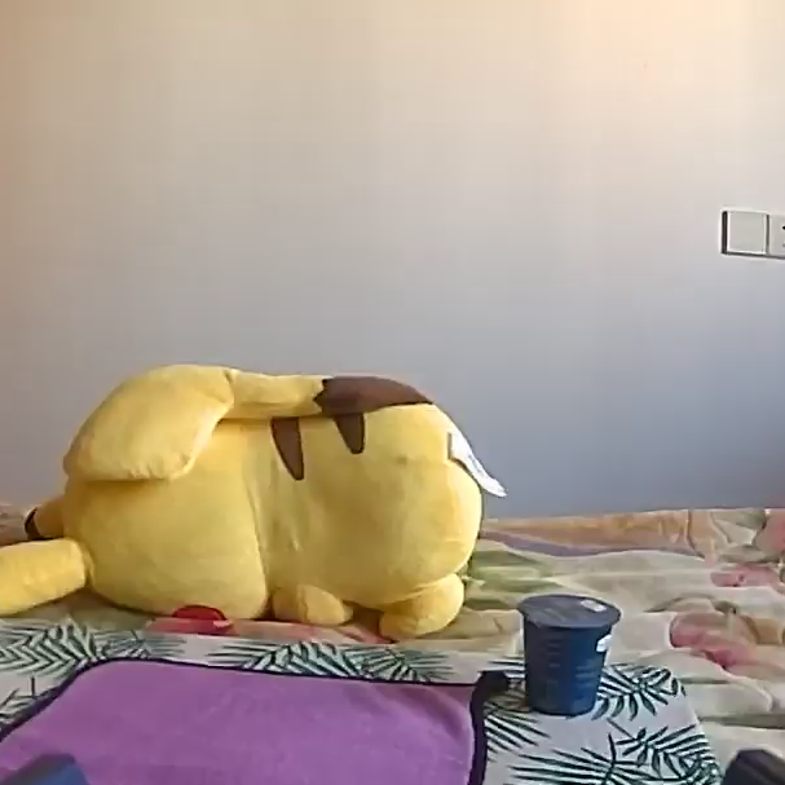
Input: If you extend the line from the dark blue cup through the yellow plush toy beyond the yellow plush toy, does it keep heading right or left horizontally?
Output: Left.
Input: If this image were shown on a transparent display and viewed from its back, is the dark blue cup to the left or right of the yellow plush toy?
Output: Left.
Input: Sweeping a ruler's edge top-to-bottom across the picture, which object does it meet first, the yellow plush toy or the dark blue cup?
Output: The yellow plush toy.
Input: If a level laser beam moves downward across the image from its top, which of the dark blue cup or the yellow plush toy does it cross first?
Output: The yellow plush toy.
